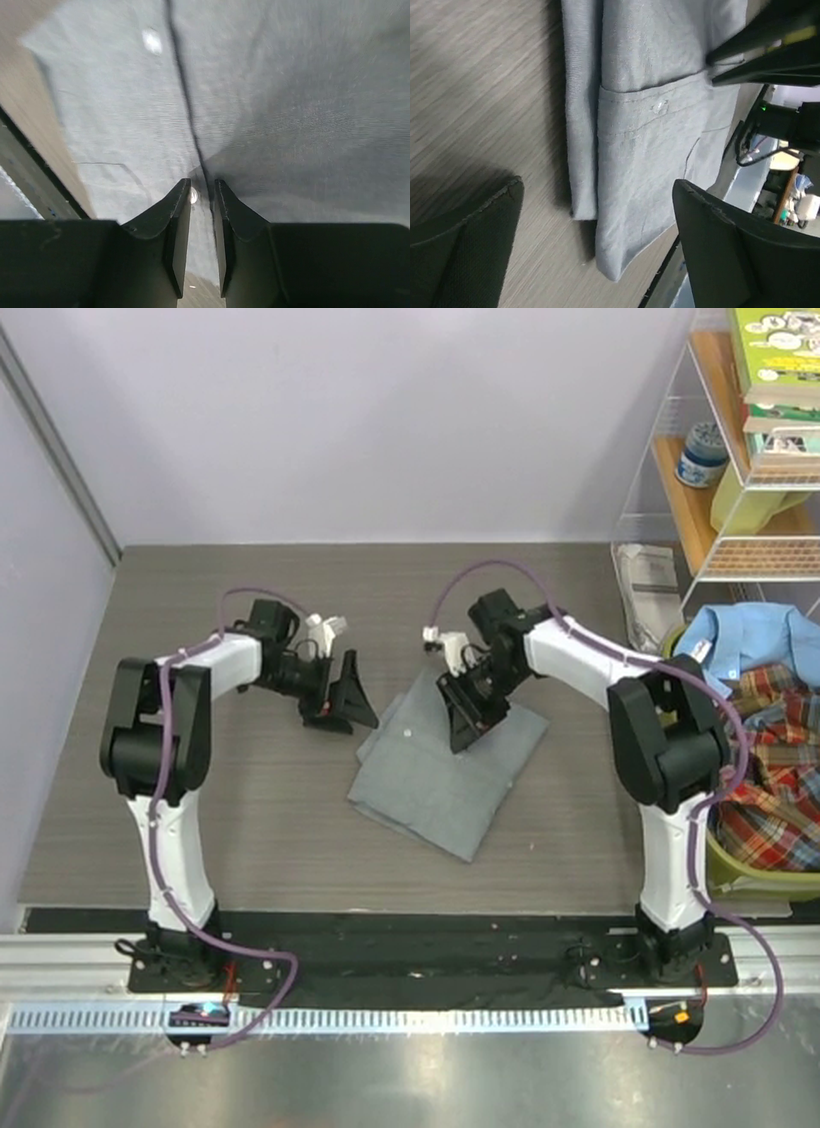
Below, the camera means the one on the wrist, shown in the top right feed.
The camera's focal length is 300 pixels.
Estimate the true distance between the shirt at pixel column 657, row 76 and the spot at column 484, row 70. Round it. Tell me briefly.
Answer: Close to 10 cm.
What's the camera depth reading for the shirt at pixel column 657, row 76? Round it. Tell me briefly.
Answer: Looks like 18 cm.
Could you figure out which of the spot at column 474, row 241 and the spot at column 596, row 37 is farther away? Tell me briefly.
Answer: That's the spot at column 596, row 37.
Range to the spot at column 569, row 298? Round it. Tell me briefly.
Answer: It's roughly 22 cm from the lens.
